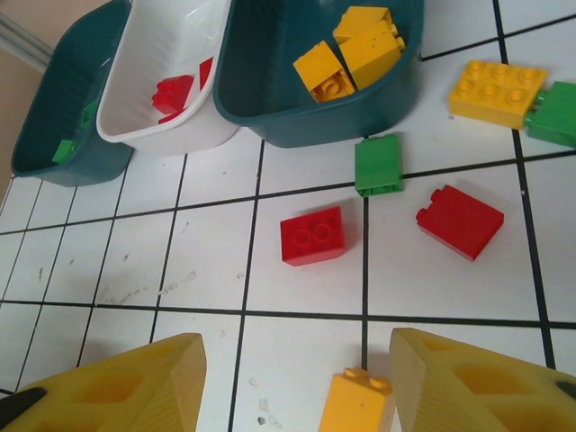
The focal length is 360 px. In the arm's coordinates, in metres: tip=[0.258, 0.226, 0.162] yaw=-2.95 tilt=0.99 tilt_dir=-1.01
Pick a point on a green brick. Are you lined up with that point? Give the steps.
Green brick: at (378, 165)
Spot straight below the gripper: (417, 367)
Error right in the image: about -0.002 m
Error up in the image: about 0.133 m
Image right, in the arm's axes = (cos(yaw), sin(yaw)) = (cos(-2.95), sin(-2.95)) = (-0.982, -0.190)
Image up, in the arm's axes = (-sin(yaw), cos(yaw)) = (0.190, -0.982)
Move = error right * image right + error up * image up = -0.002 * (-0.982, -0.190) + 0.133 * (0.190, -0.982) = (0.027, -0.130) m
Goal = tip + move = (0.258, 0.226) + (0.027, -0.130) = (0.285, 0.096) m
Length of the move = sqrt(0.027^2 + (-0.130)^2) = 0.133 m
Lined up (within 0.02 m)? 0.133 >= 0.02, so no
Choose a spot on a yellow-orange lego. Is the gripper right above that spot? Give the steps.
Yellow-orange lego: at (357, 401)
Spot straight below the gripper: (417, 367)
Error right in the image: about -0.027 m
Error up in the image: about -0.018 m
Image right, in the arm's axes = (cos(yaw), sin(yaw)) = (cos(-2.95), sin(-2.95)) = (-0.982, -0.190)
Image up, in the arm's axes = (-sin(yaw), cos(yaw)) = (0.190, -0.982)
Move = error right * image right + error up * image up = -0.027 * (-0.982, -0.190) + (-0.018) * (0.190, -0.982) = (0.023, 0.023) m
Goal = tip + move = (0.258, 0.226) + (0.023, 0.023) = (0.281, 0.249) m
Length of the move = sqrt(0.023^2 + 0.023^2) = 0.033 m
Lined up (within 0.02 m)? 0.033 >= 0.02, so no
